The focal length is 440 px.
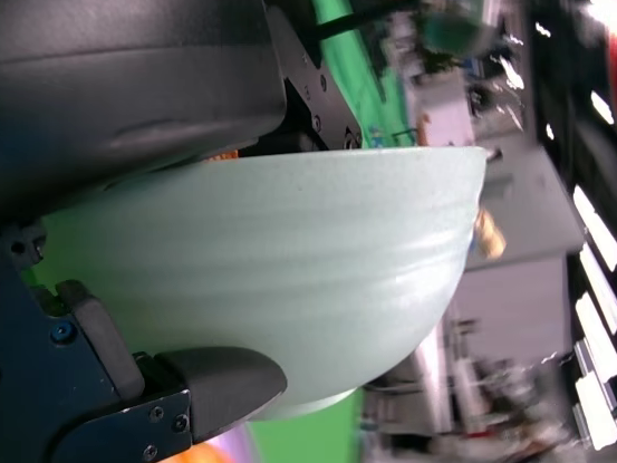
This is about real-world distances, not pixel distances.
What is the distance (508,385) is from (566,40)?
11.911 feet

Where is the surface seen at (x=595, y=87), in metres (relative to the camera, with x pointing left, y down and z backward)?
(-2.810, -1.409, -4.373)

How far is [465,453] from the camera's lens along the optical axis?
2476 mm

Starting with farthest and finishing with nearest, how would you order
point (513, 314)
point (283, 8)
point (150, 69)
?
point (513, 314), point (283, 8), point (150, 69)

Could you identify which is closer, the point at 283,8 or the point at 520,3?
the point at 283,8

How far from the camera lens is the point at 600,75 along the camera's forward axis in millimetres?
4293

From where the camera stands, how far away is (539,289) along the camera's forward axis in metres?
4.263

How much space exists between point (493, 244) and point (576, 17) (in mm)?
4334

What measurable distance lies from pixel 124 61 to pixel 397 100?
1424 mm

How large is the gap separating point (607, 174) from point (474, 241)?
4.400 m

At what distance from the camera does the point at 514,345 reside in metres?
4.466

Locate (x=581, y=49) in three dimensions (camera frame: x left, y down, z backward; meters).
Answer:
(-2.660, -1.768, -4.349)

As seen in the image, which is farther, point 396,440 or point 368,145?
point 396,440

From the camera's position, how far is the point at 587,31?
423.8cm

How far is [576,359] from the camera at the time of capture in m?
4.616

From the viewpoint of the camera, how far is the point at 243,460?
0.412 meters

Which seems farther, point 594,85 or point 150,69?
point 594,85

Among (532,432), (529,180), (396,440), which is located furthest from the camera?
(396,440)

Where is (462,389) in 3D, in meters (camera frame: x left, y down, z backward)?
(-0.884, 0.910, -2.505)

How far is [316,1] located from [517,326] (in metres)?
4.382

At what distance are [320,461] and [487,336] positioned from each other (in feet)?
14.140

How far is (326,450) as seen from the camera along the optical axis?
2.084 feet

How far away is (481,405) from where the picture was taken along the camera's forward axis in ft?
8.687
